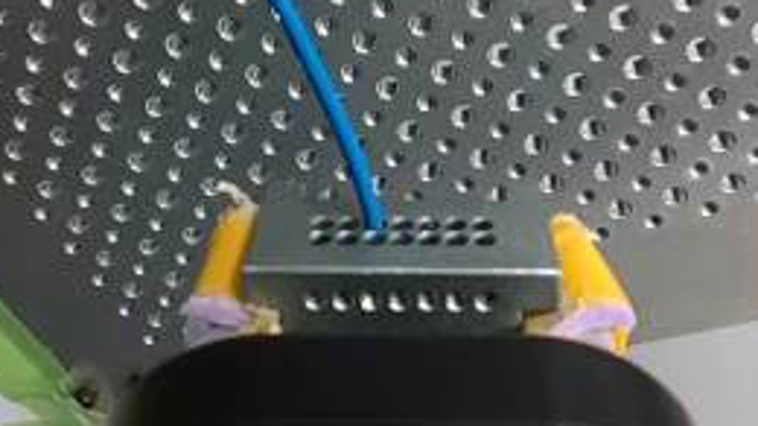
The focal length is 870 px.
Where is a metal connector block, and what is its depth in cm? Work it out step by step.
Position in the image: (450, 272)
Opposite edges: (249, 256), (557, 283)
Span in the image = √((557 − 249)² + (283 − 256)²) = 309 px
Physical span ≈ 4.0 cm
Distance = focal length × physical span ÷ span in the image = 870 × 4.0 ÷ 309 = 11.3 cm
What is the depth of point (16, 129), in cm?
31.9
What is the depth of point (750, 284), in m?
0.35
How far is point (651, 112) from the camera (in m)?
0.30
